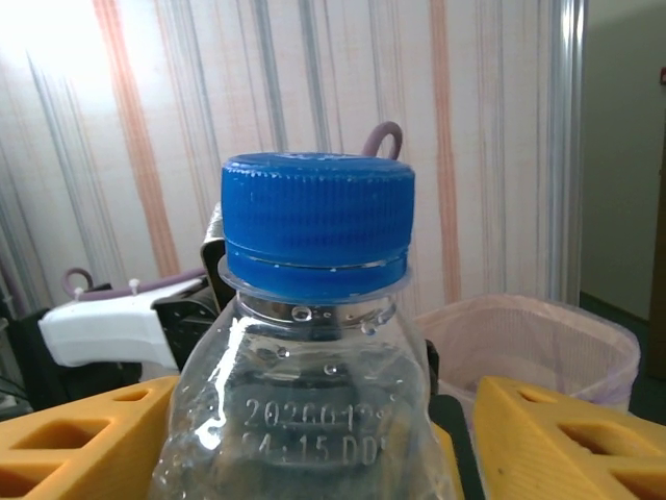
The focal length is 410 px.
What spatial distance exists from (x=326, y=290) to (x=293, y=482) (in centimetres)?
3.6

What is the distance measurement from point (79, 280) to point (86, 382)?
1.108ft

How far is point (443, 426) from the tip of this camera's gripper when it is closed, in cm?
5.7

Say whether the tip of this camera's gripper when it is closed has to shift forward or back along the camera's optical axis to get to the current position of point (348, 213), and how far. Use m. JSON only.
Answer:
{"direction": "back", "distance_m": 0.020}

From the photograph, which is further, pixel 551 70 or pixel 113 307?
pixel 551 70

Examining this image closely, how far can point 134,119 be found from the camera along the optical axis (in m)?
0.641

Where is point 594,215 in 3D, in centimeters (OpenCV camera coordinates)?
(165.1, -20.2, 254.1)

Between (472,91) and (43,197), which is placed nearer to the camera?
(43,197)

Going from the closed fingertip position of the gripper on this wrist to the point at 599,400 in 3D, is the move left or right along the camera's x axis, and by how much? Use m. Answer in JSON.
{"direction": "right", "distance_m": 0.279}

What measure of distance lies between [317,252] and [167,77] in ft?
2.191

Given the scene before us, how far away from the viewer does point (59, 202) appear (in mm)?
651

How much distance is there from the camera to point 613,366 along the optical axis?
50.4 centimetres

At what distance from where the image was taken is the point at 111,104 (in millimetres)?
630

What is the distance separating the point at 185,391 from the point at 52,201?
2.309 ft

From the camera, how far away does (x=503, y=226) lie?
2.683ft

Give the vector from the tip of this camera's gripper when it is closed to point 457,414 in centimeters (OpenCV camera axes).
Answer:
(4.1, 2.1, 4.1)

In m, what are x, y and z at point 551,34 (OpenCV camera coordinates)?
(0.402, -0.387, 0.741)

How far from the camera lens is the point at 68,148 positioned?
634 mm

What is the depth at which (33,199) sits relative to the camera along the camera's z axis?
0.643 meters

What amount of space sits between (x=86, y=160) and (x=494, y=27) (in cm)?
72.6

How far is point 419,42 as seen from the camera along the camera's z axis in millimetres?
702

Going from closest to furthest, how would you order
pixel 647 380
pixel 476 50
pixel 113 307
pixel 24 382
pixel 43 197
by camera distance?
1. pixel 113 307
2. pixel 24 382
3. pixel 43 197
4. pixel 476 50
5. pixel 647 380

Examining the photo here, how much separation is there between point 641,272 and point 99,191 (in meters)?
2.678

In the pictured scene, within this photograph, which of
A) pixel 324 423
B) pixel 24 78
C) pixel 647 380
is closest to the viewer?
pixel 324 423

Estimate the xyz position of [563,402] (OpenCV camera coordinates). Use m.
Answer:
(0.044, 0.029, 0.077)

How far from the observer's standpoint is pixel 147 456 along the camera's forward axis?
7.5 cm

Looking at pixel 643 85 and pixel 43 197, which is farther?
pixel 643 85
